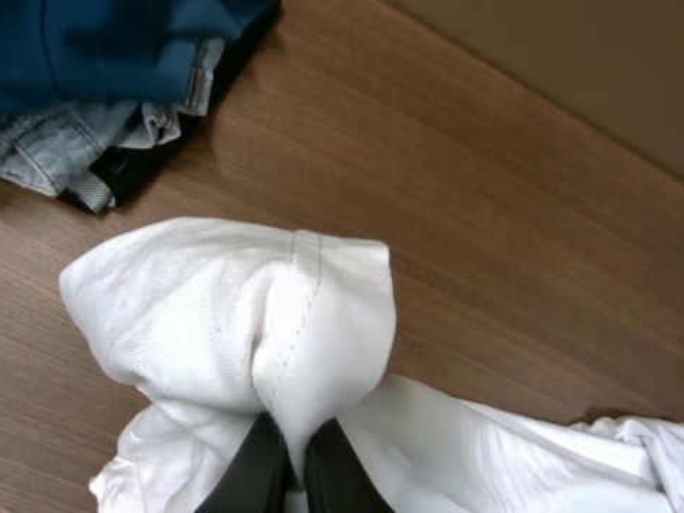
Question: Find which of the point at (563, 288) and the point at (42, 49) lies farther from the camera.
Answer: Of the point at (563, 288) and the point at (42, 49), the one sitting further away is the point at (563, 288).

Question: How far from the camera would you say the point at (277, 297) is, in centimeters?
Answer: The camera's distance to the point at (277, 297) comes out to 9.7 centimetres.

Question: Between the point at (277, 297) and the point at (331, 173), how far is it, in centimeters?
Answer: The straight-line distance between the point at (331, 173) and the point at (277, 297) is 30.3 centimetres.

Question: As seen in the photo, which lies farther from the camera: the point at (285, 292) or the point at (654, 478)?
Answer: Between the point at (285, 292) and the point at (654, 478), the more distant from the lens is the point at (654, 478).

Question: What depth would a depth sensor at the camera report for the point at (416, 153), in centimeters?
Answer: The camera's distance to the point at (416, 153) comes out to 41.9 centimetres.

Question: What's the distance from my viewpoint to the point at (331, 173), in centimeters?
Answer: Measured from the camera, the point at (331, 173) is 38.9 centimetres away.

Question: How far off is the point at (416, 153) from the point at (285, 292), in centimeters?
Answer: Taking depth into account, the point at (285, 292) and the point at (416, 153) are 34.6 centimetres apart.

